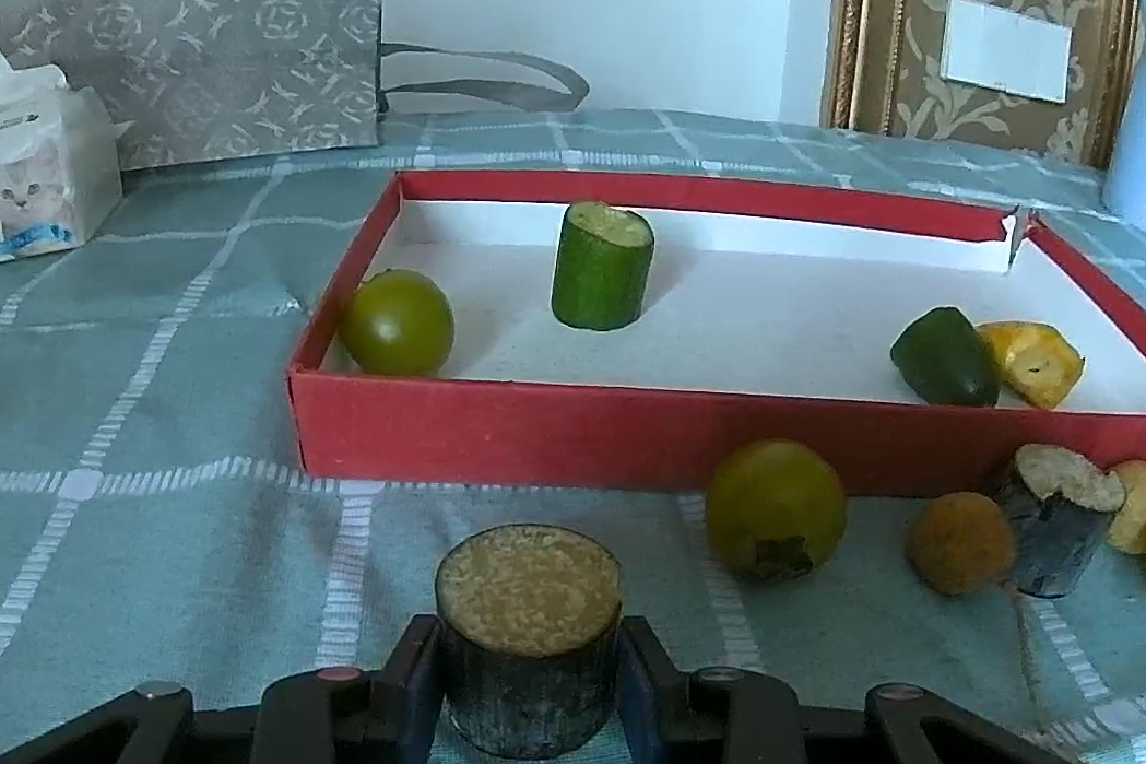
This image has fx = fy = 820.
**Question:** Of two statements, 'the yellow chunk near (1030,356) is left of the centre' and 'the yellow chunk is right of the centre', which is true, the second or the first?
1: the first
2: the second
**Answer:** 2

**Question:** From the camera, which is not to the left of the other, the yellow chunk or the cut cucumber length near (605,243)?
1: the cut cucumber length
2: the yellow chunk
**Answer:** 2

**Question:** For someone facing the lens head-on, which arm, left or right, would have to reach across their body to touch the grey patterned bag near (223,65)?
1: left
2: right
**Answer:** 1

